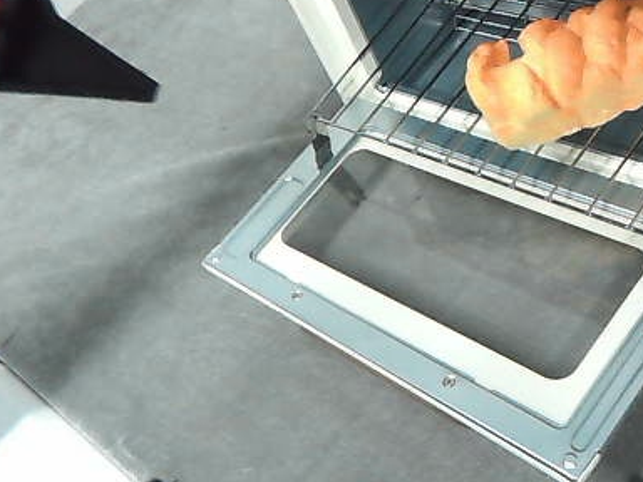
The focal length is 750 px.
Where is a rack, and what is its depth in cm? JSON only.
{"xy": [638, 171], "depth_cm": 40.7}
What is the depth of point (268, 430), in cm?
46.1
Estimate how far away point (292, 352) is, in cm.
48.8
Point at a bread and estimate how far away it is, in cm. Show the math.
Location: (596, 64)
Edges: (563, 22), (596, 124)
Apparent span = sqrt((596 - 563)**2 + (124 - 22)**2) = 107 px
Physical span ~ 5.3 cm
Distance = focal length * physical span / apparent span = 750 * 5.3 / 107 = 37.1 cm
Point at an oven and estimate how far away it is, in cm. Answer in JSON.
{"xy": [519, 285], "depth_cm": 46.0}
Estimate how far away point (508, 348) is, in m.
0.438
